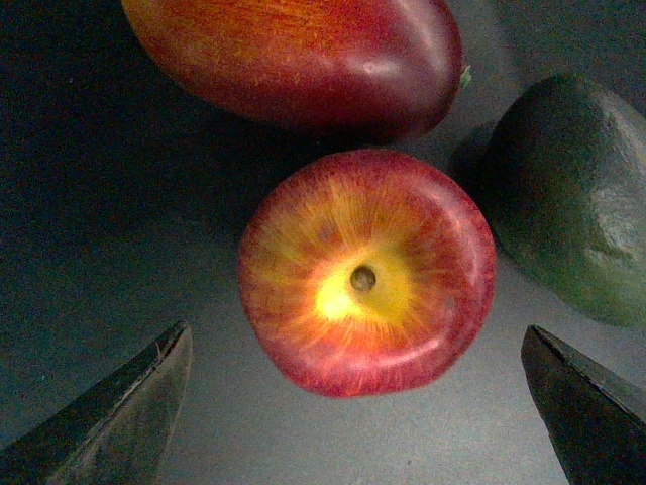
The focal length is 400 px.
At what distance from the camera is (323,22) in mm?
98

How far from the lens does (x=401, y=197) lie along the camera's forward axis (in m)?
0.094

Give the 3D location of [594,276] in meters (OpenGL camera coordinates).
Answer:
(0.083, -0.009, -0.122)

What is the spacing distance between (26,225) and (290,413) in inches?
5.09

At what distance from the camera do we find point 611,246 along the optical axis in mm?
116

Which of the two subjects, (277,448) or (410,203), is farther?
(277,448)

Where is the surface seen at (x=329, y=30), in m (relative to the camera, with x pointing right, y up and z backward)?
(0.002, 0.053, -0.098)

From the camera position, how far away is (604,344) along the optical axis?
17.6cm

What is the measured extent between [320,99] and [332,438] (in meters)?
0.134

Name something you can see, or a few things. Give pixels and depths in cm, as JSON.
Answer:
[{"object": "darker purple-red fruit", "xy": [304, 56], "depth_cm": 10.0}, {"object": "red apple", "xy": [365, 271], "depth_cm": 10.0}, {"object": "dark green fruit", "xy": [575, 193], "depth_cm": 11.7}]

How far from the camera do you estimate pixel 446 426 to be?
0.563ft

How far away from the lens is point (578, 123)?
0.117 metres

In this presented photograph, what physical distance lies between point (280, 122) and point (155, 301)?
9.1cm

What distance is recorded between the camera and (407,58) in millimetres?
105

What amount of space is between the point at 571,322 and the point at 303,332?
138mm

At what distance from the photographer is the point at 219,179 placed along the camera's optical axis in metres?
0.163

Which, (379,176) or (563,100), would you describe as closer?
(379,176)

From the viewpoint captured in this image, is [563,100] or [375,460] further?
[375,460]
